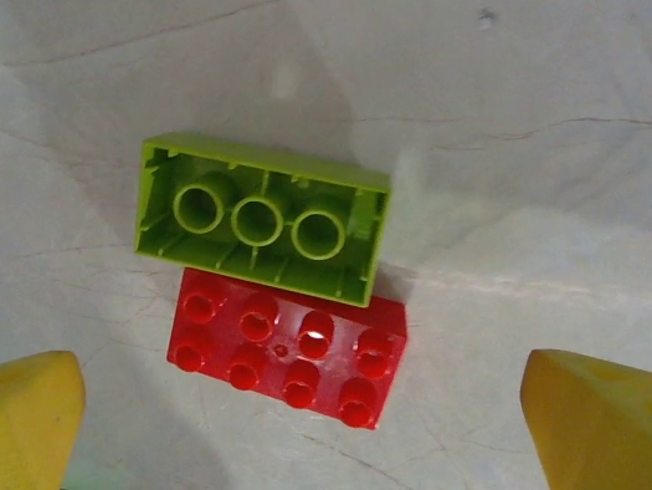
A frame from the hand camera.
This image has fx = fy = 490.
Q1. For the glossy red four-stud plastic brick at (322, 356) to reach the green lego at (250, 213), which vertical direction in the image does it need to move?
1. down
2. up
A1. 2

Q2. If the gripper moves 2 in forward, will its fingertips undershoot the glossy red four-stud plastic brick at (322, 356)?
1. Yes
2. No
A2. 2

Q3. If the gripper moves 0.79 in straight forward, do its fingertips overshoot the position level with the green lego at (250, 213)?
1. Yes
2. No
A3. 2

